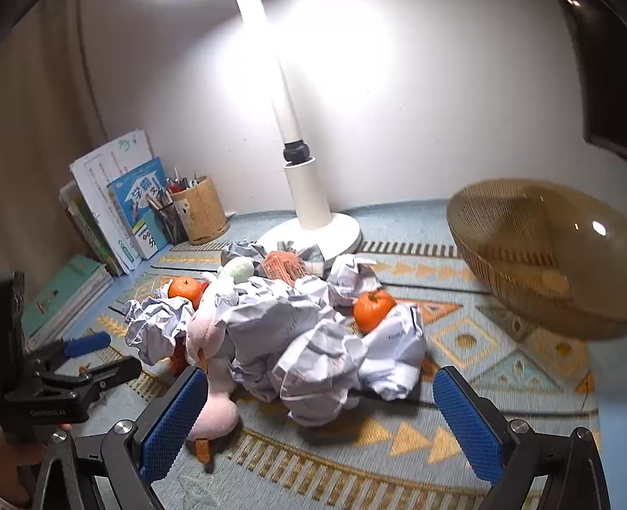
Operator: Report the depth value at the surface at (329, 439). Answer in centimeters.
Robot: 15.2 centimeters
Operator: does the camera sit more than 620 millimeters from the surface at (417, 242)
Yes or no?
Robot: no
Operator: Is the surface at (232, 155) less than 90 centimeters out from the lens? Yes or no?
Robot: yes
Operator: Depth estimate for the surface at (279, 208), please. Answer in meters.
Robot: 0.502 meters
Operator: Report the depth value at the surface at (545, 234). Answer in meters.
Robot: 0.252 meters
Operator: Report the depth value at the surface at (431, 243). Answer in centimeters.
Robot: 32.1 centimeters
